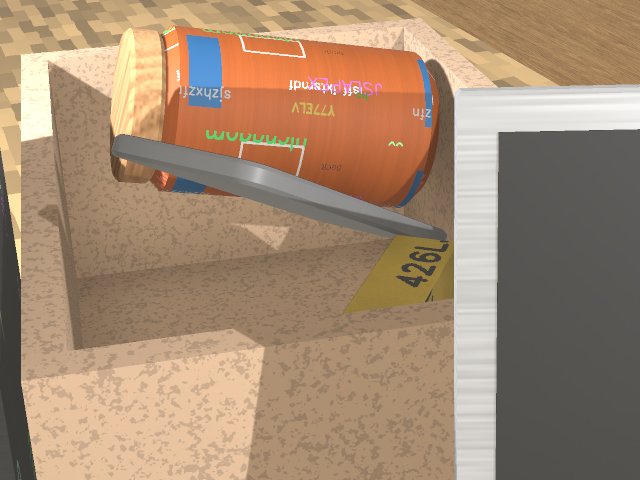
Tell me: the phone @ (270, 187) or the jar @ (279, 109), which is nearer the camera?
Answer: The phone.
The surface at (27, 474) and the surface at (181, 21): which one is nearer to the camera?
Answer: The surface at (27, 474).
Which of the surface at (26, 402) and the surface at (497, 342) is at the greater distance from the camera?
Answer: The surface at (26, 402).
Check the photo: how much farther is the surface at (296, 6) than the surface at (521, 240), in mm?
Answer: Approximately 833 mm.
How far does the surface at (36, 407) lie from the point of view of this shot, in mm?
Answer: Approximately 322 mm.
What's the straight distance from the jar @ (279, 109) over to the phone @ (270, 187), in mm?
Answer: Approximately 114 mm.
